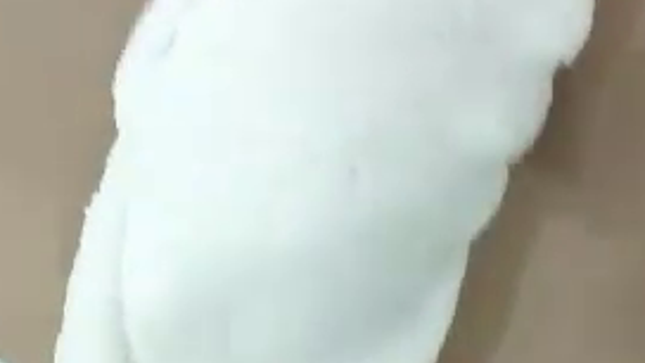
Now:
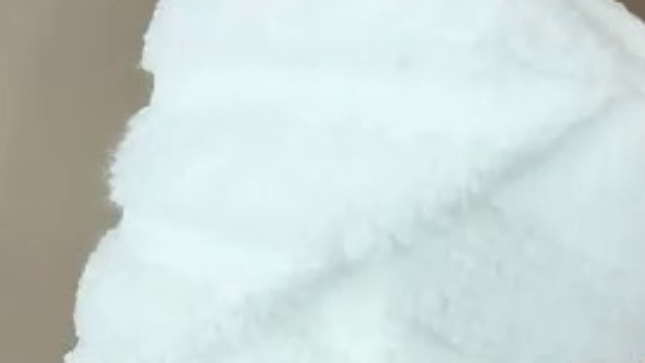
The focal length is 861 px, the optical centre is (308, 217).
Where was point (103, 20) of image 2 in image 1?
out of view
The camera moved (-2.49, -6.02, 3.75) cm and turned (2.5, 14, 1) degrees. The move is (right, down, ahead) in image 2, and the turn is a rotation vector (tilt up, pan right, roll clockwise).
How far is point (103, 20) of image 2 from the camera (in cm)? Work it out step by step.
Match in image 1: out of view, so can't triangulate
Estimated depth ≈ 16.0 cm
